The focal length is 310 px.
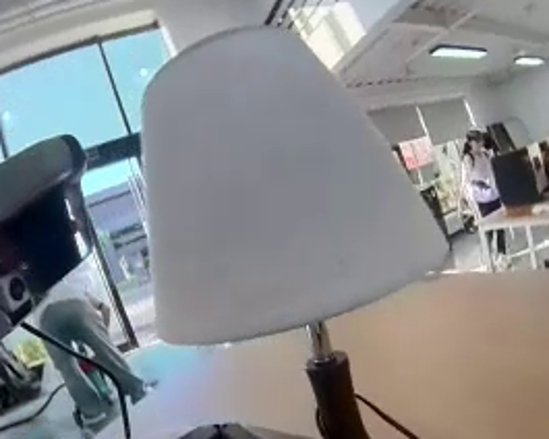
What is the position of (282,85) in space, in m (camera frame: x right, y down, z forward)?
(0.005, -0.068, 0.159)

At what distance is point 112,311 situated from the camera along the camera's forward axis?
11.068 ft

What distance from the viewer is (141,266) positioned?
3.655 m

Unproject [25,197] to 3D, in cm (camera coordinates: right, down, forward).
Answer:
(-13.7, -1.7, 14.3)

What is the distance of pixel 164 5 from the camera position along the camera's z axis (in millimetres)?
3796

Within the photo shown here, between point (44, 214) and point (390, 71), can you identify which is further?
point (390, 71)

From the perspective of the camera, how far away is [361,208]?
138mm

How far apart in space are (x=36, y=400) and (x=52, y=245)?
3634mm

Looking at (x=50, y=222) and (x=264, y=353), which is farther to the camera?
(x=264, y=353)

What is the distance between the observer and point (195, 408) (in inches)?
17.02

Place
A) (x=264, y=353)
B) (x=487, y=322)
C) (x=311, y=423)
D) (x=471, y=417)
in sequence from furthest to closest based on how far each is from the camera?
(x=264, y=353), (x=487, y=322), (x=311, y=423), (x=471, y=417)

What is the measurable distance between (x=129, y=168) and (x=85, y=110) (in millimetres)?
968

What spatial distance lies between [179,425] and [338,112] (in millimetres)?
460

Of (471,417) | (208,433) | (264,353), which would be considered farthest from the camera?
(264,353)

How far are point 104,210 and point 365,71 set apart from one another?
362.0cm

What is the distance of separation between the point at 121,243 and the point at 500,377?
12.966 feet

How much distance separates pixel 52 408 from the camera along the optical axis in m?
2.128

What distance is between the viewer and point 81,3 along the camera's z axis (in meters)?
3.279

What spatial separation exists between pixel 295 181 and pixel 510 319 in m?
0.478

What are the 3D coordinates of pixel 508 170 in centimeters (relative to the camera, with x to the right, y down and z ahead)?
(201.3, -47.3, 247.4)

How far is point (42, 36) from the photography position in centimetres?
318.5

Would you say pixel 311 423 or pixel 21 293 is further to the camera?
pixel 311 423

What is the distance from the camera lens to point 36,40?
124.36 inches
